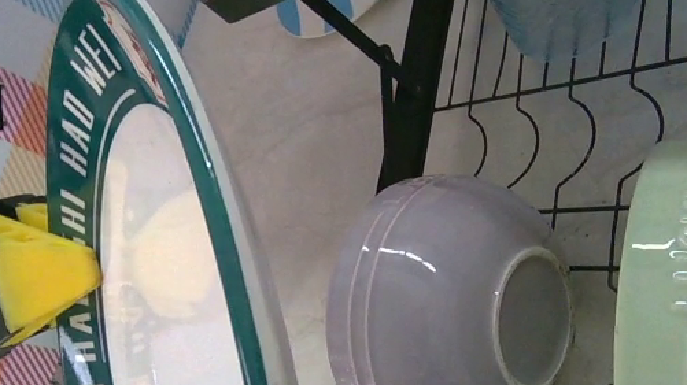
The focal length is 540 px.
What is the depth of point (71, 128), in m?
0.18
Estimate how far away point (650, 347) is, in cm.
16.6
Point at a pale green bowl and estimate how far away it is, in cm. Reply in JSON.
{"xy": [673, 337], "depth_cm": 16.3}
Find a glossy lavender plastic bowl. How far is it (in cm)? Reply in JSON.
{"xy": [449, 317], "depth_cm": 23.8}
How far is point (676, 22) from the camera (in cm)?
32.1
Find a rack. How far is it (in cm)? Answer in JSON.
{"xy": [558, 132], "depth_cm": 35.3}
